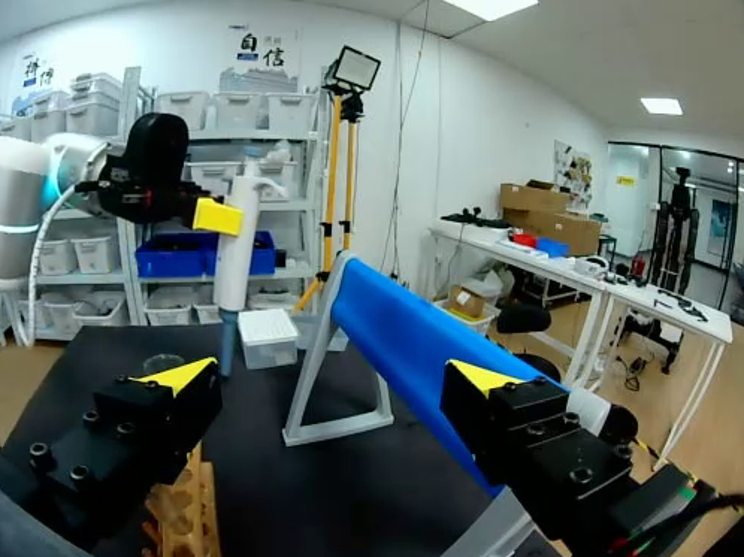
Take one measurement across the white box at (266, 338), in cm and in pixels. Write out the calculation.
True size ~ 10.0 cm
Endpoints: (242, 341), (296, 335)
Size in pixels = sqrt((296 - 242)**2 + (341 - 335)**2) = 54 px
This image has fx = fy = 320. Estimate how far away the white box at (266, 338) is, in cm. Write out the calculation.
Depth = focal length * true size / size in pixels = 320 * 10.0 / 54 = 59.3 cm
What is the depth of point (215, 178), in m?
1.588
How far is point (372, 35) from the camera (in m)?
2.229
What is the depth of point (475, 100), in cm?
268.8
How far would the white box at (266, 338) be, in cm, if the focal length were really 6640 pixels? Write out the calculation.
Depth = focal length * true size / size in pixels = 6640 * 10.0 / 54 = 1229.6 cm
